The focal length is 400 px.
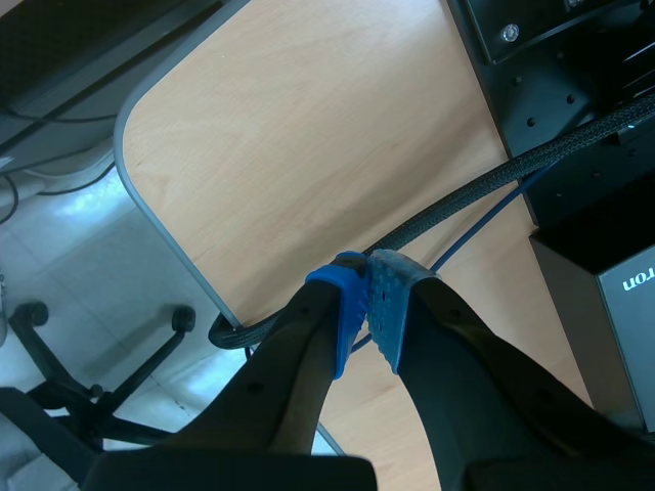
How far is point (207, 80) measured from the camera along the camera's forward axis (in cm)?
25.3

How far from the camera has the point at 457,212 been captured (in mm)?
299

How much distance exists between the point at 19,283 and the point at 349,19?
3.800 ft

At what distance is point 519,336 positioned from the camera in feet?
1.126

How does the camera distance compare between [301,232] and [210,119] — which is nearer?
[210,119]

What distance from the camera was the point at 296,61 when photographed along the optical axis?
25.5 cm

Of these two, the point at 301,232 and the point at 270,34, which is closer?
the point at 270,34

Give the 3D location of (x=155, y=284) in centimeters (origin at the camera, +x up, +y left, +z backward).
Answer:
(-8.5, 47.1, -107.5)

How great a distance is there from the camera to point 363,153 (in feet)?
0.916

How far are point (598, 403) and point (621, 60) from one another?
28.4 cm

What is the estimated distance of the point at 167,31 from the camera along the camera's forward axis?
17.45 inches

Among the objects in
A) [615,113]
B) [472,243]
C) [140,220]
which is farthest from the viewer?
[140,220]

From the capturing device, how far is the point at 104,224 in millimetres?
1005

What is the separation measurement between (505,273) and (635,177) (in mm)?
115

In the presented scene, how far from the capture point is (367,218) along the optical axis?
29.6 cm

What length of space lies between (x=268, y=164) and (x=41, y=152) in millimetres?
562

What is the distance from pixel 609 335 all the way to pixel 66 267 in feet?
3.814

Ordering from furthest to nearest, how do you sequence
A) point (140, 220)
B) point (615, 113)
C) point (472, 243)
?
point (140, 220) → point (472, 243) → point (615, 113)

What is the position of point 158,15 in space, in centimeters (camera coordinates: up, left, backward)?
(24.0, 17.4, -40.2)

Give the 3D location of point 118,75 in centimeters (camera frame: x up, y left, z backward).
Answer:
(21.4, 25.5, -47.8)

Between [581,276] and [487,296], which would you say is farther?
[487,296]

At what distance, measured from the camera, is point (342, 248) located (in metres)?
0.302

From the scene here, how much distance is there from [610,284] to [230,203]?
251 millimetres
